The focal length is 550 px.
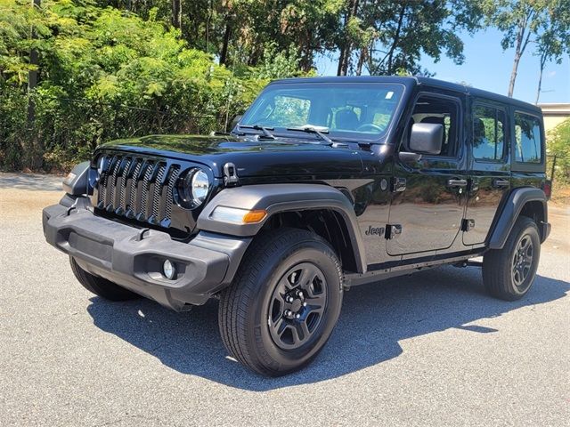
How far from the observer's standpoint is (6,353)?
3.38 meters

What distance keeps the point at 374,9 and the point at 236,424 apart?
2455 cm

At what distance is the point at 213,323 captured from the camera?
167 inches

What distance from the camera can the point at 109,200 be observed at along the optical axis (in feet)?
12.1

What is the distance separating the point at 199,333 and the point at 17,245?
3233mm

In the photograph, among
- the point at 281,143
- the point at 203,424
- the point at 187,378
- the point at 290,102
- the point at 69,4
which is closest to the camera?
the point at 203,424

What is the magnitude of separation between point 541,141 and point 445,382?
3.71 m

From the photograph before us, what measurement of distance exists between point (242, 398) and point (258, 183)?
1218 mm

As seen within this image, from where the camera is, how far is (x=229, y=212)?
3006 mm

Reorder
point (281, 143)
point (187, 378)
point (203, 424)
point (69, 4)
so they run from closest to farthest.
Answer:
point (203, 424) < point (187, 378) < point (281, 143) < point (69, 4)

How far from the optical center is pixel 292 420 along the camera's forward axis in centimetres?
291

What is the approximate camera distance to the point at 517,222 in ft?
18.6

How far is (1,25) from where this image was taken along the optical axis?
11.1m

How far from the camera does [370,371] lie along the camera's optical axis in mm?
3633

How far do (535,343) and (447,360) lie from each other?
41.7 inches

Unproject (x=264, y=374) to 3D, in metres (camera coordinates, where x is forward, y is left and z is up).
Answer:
(3.34, 0.12, -0.97)

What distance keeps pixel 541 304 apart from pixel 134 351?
435cm

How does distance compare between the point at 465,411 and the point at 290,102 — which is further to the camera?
the point at 290,102

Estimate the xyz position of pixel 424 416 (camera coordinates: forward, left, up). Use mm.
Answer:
(3098, -779, -1137)

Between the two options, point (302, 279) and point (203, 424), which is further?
point (302, 279)

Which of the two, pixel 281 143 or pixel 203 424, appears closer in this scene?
pixel 203 424

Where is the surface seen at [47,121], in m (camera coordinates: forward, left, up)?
(12.29, 5.26, 2.04)

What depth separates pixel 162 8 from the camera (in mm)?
21781
